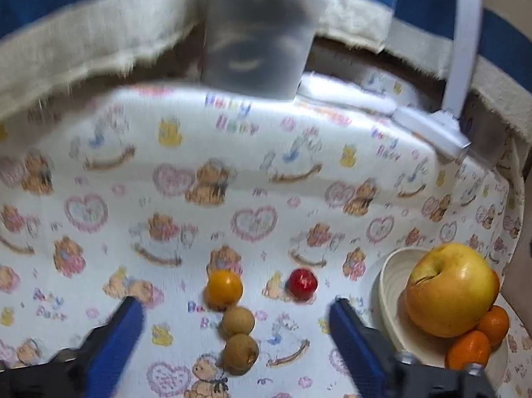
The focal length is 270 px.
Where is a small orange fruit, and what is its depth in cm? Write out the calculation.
Position in the image: (224, 288)
Edge pixels: (205, 290), (242, 290)
Size in the image = 242 − 205 = 37 px
Real size ≈ 2.9 cm
Depth = focal length × real size ÷ size in the image = 270 × 2.9 ÷ 37 = 21.2 cm
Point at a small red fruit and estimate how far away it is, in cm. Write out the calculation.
Position in the image: (303, 283)
Edge pixels: (291, 295), (313, 273)
Size in the image = √((313 − 291)² + (295 − 273)²) = 31 px
Real size ≈ 2.6 cm
Depth = focal length × real size ÷ size in the image = 270 × 2.6 ÷ 31 = 22.6 cm
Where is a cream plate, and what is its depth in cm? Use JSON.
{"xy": [390, 281], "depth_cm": 24.6}
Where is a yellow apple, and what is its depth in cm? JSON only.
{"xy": [452, 290], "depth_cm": 15.7}
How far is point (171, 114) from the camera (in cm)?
15.7
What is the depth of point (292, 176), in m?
0.196
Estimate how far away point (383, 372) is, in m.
0.064
